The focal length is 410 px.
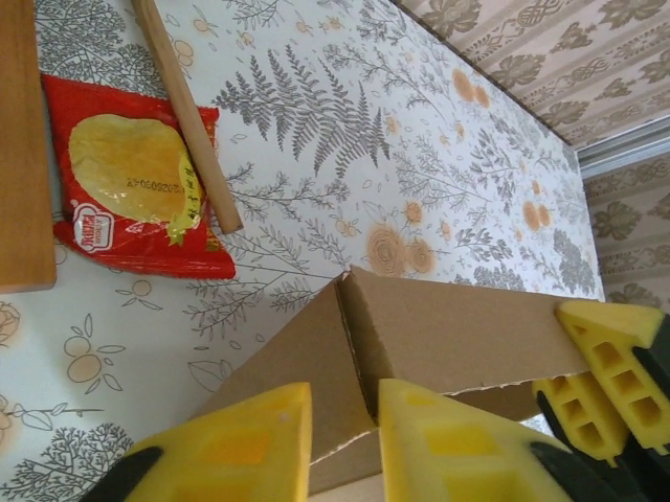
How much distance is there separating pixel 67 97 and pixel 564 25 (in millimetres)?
506

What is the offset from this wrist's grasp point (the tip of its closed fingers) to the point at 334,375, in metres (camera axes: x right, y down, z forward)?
(-0.003, -0.001, 0.014)

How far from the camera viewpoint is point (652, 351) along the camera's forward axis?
0.152m

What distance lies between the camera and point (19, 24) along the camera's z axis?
0.173 meters

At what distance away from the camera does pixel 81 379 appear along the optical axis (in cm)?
17.4

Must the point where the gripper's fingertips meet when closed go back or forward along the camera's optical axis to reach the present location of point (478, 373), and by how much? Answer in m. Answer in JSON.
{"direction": "forward", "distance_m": 0.023}

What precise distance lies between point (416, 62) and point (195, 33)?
0.241 m

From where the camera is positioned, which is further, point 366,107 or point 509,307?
point 366,107

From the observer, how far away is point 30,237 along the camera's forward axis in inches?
6.25

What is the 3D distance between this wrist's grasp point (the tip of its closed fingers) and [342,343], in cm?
1.8

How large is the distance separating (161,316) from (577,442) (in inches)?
7.82

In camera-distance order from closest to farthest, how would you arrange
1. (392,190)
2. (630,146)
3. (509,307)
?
(509,307) < (392,190) < (630,146)

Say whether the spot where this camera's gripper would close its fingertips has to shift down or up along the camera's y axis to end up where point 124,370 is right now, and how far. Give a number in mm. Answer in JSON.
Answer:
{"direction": "down", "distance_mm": 20}

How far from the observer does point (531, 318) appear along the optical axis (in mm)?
163

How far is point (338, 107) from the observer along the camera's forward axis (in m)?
0.322

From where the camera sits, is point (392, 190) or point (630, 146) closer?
point (392, 190)

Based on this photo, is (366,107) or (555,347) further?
(366,107)

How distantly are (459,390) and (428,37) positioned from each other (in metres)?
0.438

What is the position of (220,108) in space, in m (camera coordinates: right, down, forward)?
(-0.073, -0.088, 0.250)

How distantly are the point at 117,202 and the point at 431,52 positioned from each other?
1.255 feet

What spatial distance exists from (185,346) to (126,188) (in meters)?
0.082

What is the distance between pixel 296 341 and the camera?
0.427ft

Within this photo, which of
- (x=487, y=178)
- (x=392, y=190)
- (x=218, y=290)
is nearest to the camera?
(x=218, y=290)

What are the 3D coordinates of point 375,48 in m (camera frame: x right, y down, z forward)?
(0.034, -0.187, 0.373)

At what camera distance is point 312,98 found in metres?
0.304

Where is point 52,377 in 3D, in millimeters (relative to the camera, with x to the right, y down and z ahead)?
(-119, 52, 168)

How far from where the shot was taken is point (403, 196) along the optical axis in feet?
1.148
